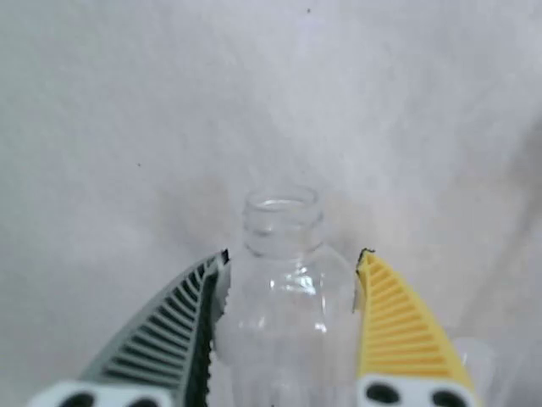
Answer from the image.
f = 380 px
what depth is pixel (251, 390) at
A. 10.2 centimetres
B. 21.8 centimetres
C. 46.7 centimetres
A.
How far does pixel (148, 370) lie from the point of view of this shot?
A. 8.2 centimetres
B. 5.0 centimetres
A.
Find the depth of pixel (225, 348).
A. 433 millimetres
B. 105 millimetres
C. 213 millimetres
B.
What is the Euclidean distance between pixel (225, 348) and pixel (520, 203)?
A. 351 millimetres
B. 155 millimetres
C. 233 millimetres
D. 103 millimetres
D.
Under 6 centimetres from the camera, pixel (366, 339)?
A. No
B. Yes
A.
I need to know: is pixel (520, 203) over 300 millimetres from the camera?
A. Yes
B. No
B.
